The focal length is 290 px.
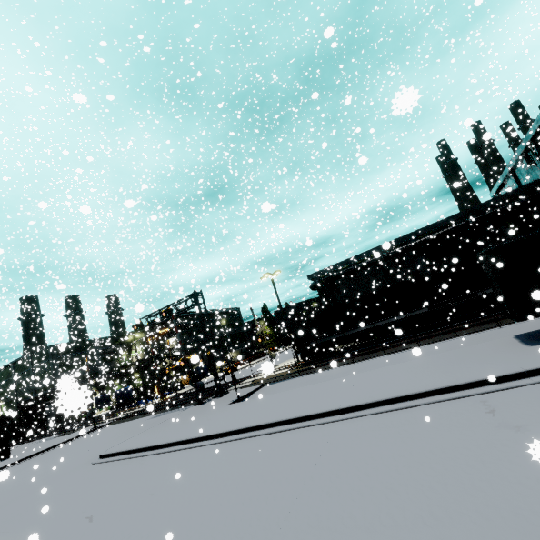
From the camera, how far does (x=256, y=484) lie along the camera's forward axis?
277 inches

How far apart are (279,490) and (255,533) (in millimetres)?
1301

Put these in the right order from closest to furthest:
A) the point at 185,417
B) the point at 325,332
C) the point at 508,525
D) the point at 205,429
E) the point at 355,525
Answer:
the point at 508,525, the point at 355,525, the point at 205,429, the point at 185,417, the point at 325,332

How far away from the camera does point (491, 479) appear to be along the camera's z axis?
461 cm

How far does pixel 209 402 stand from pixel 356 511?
1915 centimetres

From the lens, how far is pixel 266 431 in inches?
422

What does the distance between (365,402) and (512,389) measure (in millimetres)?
3998

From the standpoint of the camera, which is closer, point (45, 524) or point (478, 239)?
point (45, 524)

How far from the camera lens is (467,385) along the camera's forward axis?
8499mm

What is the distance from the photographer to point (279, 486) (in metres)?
6.54

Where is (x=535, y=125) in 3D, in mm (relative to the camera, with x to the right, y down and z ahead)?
(27167, -14718, 29866)

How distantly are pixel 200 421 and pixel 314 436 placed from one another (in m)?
9.05

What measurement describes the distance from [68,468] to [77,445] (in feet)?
33.4

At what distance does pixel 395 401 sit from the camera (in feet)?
30.4

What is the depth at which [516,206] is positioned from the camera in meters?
32.7

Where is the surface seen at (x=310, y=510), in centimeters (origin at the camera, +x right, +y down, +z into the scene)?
(75, 447, 532)

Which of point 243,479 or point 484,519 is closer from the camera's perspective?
point 484,519

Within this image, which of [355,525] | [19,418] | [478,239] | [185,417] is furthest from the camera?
[19,418]

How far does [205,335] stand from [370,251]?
26.5 m

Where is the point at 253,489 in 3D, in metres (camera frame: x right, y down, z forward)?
(-0.40, 5.22, 6.81)

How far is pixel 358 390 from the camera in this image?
11547mm

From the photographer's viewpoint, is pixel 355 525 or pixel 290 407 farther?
pixel 290 407

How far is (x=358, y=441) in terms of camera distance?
757cm
